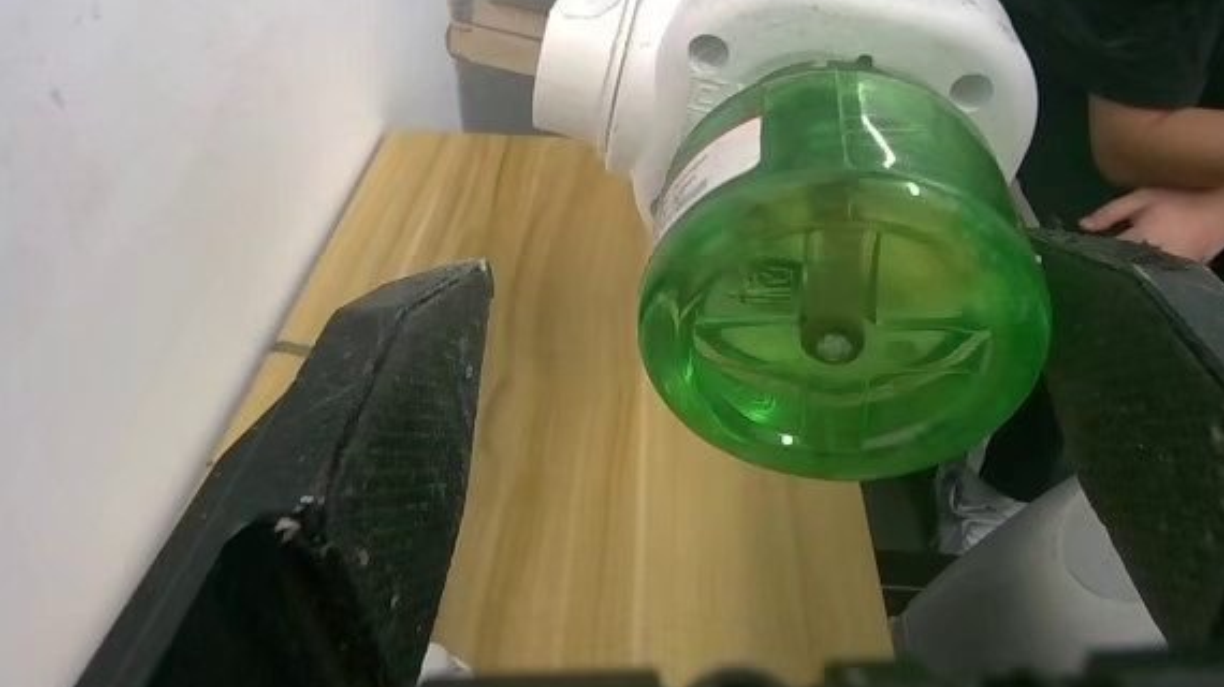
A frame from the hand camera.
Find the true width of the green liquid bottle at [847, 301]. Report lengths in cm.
It's about 4 centimetres across.
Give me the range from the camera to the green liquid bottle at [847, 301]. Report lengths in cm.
9 centimetres from the camera.
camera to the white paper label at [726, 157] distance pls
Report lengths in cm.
Approximately 10 centimetres.
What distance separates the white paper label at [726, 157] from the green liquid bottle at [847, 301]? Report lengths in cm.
Around 2 centimetres.
